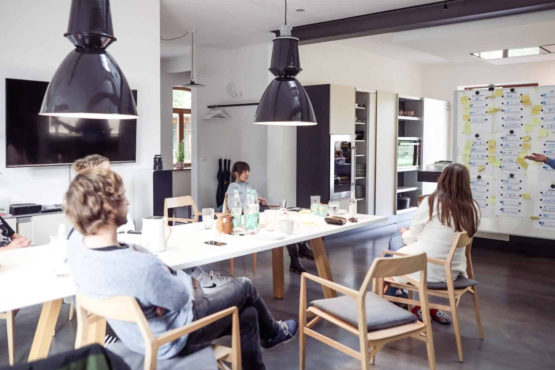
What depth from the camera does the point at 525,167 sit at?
17.7ft

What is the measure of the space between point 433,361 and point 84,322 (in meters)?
1.66

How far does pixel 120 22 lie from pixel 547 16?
13.6ft

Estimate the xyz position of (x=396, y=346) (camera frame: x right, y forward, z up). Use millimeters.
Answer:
(770, 3208, -1036)

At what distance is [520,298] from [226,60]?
5.21 m

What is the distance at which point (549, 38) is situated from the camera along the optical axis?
18.3 ft

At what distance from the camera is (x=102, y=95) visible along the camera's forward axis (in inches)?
87.2

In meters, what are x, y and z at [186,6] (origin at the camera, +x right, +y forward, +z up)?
(-0.99, 5.36, 1.95)

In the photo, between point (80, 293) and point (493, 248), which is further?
point (493, 248)

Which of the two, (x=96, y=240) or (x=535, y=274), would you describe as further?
(x=535, y=274)

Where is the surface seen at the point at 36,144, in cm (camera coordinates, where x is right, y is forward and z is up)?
(-205, 425, 34)

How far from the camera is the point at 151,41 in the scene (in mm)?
5062

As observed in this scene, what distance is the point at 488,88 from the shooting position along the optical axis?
563 centimetres

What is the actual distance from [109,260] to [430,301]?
3.10 metres

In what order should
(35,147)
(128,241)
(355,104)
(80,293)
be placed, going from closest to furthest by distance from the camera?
1. (80,293)
2. (128,241)
3. (35,147)
4. (355,104)

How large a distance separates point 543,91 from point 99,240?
4996 millimetres

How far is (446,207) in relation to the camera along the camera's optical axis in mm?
3076

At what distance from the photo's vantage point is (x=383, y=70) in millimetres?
8685

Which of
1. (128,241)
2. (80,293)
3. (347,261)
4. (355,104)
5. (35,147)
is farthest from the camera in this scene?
(355,104)

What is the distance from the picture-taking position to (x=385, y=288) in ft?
11.2

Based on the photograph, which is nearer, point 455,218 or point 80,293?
point 80,293

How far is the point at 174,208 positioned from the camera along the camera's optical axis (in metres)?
6.11

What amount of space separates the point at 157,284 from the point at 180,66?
7.38 meters
